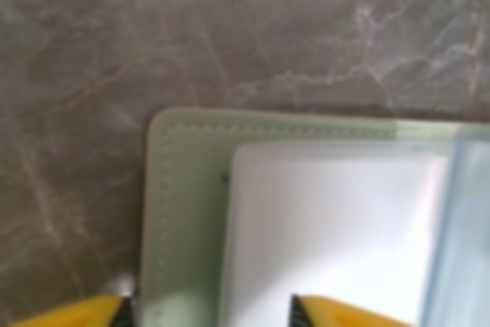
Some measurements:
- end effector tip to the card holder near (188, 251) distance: 1.5cm.
